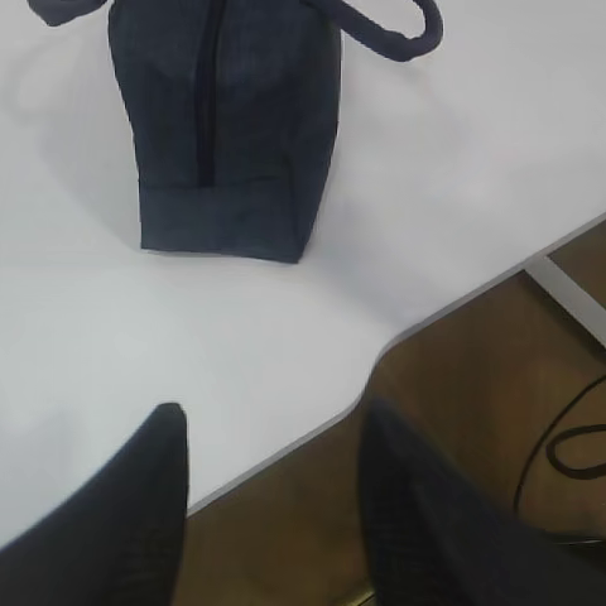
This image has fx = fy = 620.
Prompt: After going 60cm forward, am I still short of the bag near column 230, row 82?
Response: no

Prompt: Shift the hand to face the bag near column 230, row 82: how much over and up or down? A rough figure will do.
Response: left: 2cm and up: 5cm

